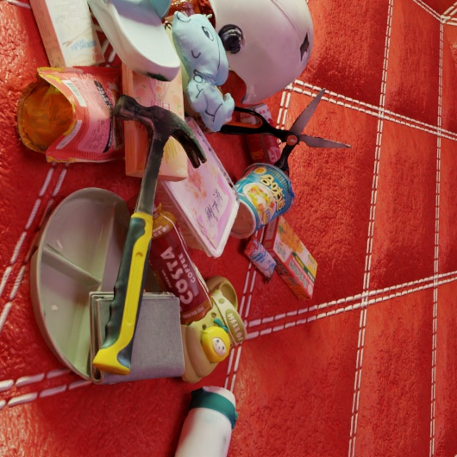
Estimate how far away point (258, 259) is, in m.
1.288
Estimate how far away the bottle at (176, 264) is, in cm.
99.8
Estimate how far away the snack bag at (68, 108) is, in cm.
96.7
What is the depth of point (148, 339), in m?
0.908
